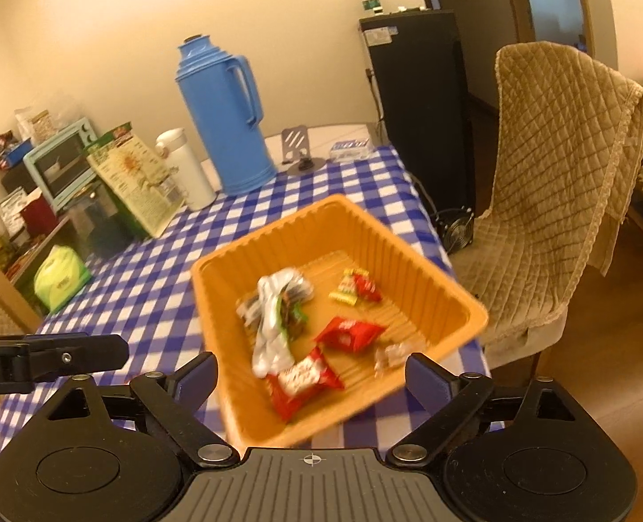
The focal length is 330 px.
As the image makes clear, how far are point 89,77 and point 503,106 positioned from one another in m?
1.665

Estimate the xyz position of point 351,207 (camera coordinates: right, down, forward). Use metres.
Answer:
(0.036, -0.066, 0.405)

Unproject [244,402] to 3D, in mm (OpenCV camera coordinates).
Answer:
(-63, 114, 247)

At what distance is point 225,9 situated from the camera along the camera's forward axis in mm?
989

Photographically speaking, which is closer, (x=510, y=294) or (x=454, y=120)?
(x=510, y=294)

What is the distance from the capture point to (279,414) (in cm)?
27.4

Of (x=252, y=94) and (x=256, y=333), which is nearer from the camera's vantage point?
(x=256, y=333)

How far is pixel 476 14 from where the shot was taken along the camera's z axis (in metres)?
2.139

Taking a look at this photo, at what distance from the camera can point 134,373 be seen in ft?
1.197

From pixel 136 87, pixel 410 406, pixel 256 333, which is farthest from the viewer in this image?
pixel 136 87

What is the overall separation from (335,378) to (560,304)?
2.129ft

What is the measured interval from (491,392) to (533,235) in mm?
851

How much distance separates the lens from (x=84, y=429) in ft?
0.169

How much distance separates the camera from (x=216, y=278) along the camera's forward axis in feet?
1.325

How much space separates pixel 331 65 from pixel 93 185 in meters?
0.973

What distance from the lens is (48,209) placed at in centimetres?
93.4

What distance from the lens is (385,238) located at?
340mm

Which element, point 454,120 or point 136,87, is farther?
point 136,87

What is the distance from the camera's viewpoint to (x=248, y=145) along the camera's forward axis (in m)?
0.654

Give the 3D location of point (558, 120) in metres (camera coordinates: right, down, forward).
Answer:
(0.502, -0.304, 0.525)

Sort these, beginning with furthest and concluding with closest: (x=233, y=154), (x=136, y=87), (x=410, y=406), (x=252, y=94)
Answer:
(x=136, y=87) > (x=233, y=154) > (x=252, y=94) > (x=410, y=406)

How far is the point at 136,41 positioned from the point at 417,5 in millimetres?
1147

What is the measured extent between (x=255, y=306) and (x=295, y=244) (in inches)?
3.95
